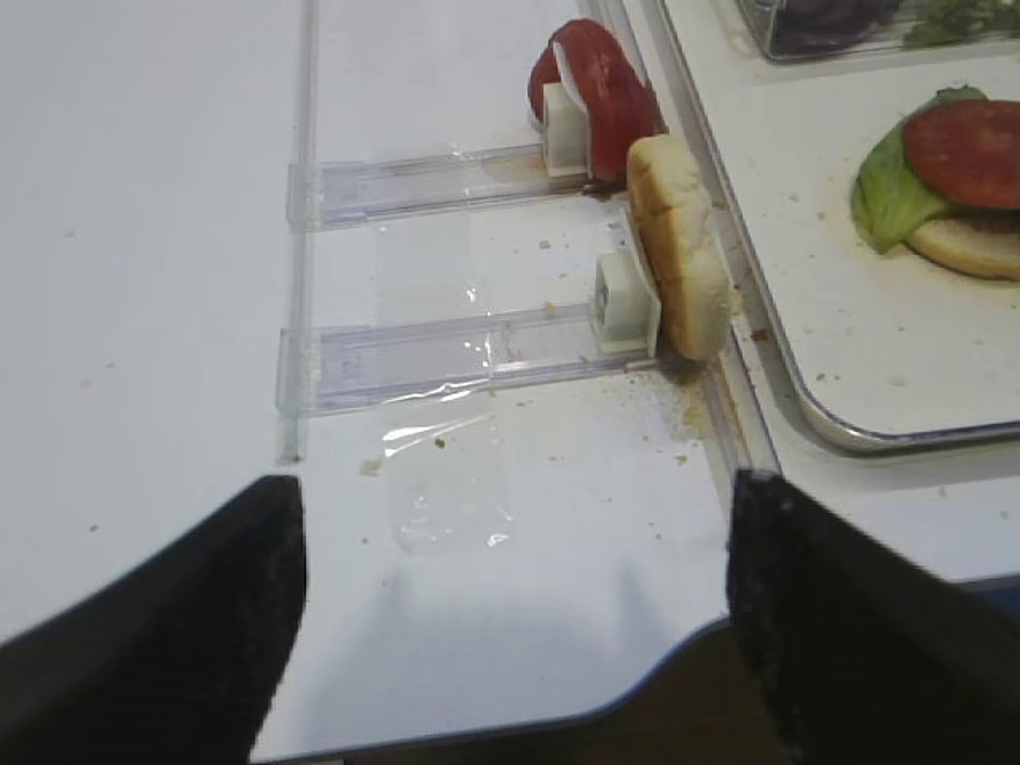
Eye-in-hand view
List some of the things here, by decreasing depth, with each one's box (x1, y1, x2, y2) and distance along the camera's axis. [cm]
- white plastic slider: [542, 43, 591, 177]; 34.7 cm
- green lettuce leaf: [851, 86, 987, 253]; 34.2 cm
- tomato slice: [529, 19, 661, 182]; 33.9 cm
- tomato slice: [904, 100, 1020, 210]; 33.4 cm
- bread bun: [907, 214, 1020, 280]; 32.8 cm
- white tray: [665, 0, 1020, 451]; 31.8 cm
- clear tape: [376, 212, 512, 555]; 30.0 cm
- white plastic slider: [594, 249, 661, 357]; 29.4 cm
- bread bun: [626, 134, 730, 360]; 25.4 cm

